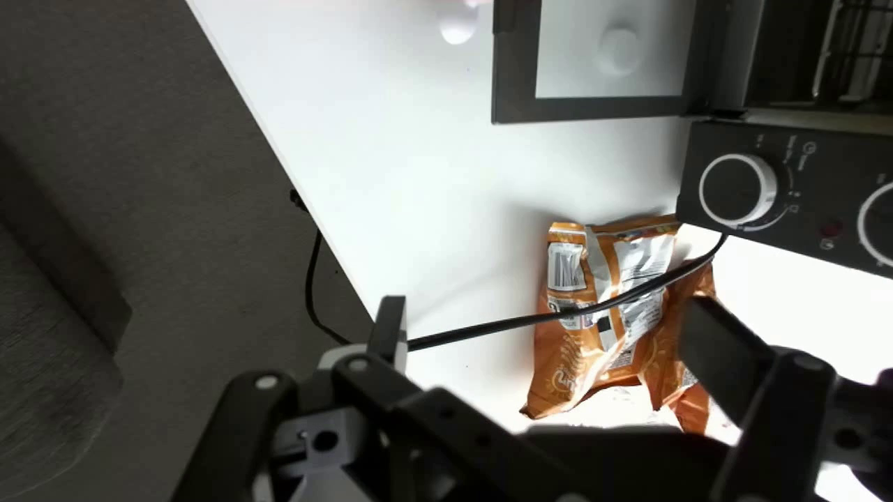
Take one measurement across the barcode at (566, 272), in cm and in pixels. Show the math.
True span ≈ 3.1 cm
Edge pixels: (566, 242), (566, 290)
Apparent span = 290 - 242 = 48 px
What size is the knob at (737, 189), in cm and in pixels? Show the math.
True span ≈ 4.5 cm
Edge pixels: (699, 189), (776, 189)
Apparent span = 776 - 699 = 77 px
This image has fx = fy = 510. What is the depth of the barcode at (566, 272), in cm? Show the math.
Depth = focal length × true span / apparent span = 510 × 3.1 / 48 = 32.9 cm
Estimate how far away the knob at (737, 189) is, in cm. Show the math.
Depth = focal length × true span / apparent span = 510 × 4.5 / 77 = 29.8 cm
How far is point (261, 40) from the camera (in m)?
0.253
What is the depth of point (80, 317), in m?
0.683
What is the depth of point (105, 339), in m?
0.749
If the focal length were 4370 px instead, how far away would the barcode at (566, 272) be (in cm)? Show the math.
Depth = focal length × true span / apparent span = 4370 × 3.1 / 48 = 282.2 cm
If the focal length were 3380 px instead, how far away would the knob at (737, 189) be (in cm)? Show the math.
Depth = focal length × true span / apparent span = 3380 × 4.5 / 77 = 197.5 cm
